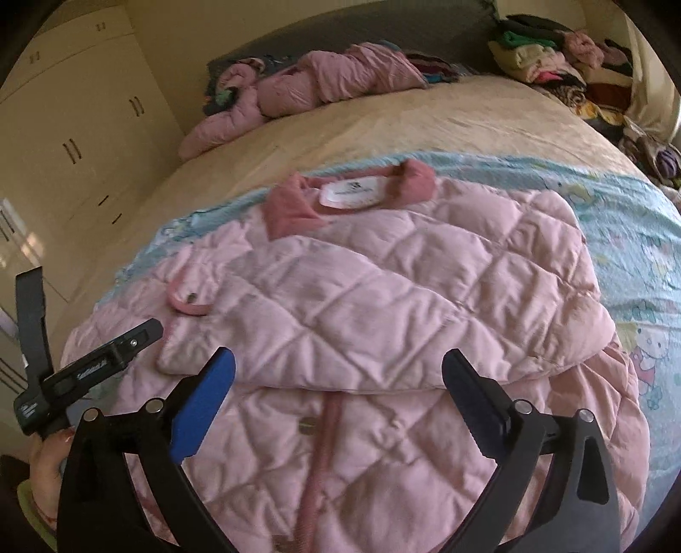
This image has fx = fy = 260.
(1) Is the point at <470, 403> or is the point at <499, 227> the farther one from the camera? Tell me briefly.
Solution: The point at <499, 227> is deeper.
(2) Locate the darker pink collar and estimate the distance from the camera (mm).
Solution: <294, 204>, 334 millimetres
